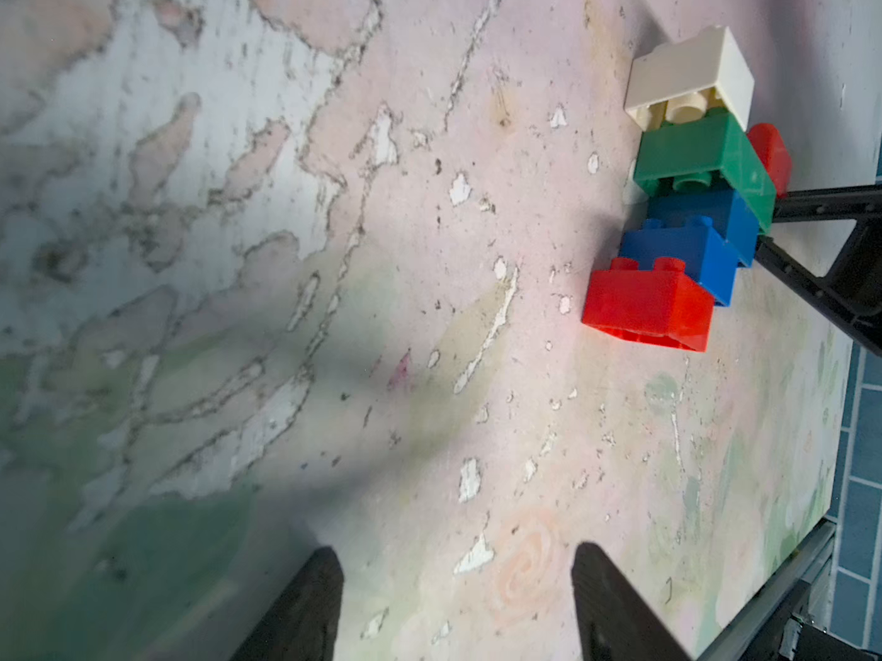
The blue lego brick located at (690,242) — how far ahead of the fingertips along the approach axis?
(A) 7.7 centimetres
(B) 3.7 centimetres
(A)

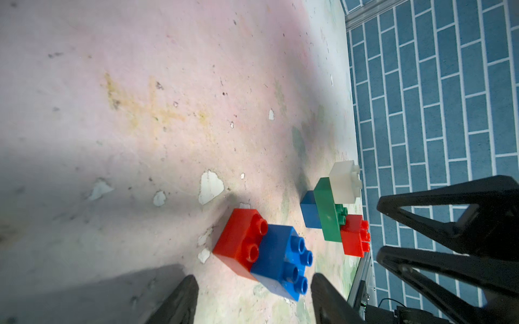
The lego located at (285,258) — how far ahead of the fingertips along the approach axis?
0.8 centimetres

